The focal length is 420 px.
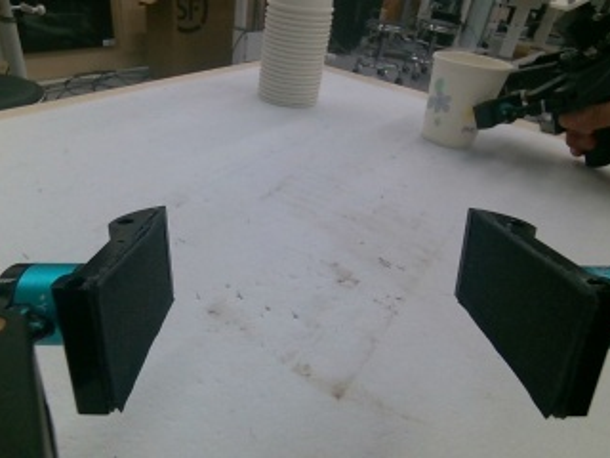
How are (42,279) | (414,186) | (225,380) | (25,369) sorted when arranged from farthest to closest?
1. (414,186)
2. (225,380)
3. (42,279)
4. (25,369)

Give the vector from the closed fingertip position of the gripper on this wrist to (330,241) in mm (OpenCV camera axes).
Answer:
(13, 0, 149)

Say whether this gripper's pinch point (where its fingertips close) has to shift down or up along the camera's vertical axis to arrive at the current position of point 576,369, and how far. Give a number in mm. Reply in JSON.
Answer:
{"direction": "down", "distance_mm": 17}

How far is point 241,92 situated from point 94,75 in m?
2.42

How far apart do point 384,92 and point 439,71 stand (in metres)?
0.18

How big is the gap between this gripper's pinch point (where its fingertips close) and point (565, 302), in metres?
0.06

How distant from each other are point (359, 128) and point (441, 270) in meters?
0.23

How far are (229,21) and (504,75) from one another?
2440 millimetres

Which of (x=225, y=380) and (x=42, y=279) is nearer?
(x=42, y=279)

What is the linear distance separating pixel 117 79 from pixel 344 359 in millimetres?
2695

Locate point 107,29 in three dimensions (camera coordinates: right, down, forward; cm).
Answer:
(-122.7, -123.9, 248.0)

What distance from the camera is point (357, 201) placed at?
0.31 metres

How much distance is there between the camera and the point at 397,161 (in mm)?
383

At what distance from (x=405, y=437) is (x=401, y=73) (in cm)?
349.8

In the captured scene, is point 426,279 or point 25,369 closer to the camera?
point 25,369

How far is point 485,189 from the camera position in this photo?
361 mm

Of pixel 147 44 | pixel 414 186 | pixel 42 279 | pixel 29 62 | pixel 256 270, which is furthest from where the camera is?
pixel 147 44

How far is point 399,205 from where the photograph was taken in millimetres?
315

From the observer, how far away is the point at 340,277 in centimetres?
23.5

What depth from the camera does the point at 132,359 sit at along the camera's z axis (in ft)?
0.27

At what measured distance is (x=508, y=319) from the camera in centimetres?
9.2

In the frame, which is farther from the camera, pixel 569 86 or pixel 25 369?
pixel 569 86

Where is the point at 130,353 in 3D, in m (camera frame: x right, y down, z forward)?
(-0.035, 0.025, 0.081)

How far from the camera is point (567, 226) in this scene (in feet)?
1.07

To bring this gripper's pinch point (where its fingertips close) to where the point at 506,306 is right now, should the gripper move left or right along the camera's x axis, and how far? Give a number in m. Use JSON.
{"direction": "right", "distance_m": 0.042}

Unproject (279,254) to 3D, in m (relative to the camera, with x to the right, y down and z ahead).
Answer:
(-0.016, 0.015, 0.244)

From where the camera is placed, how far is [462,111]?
0.40 meters
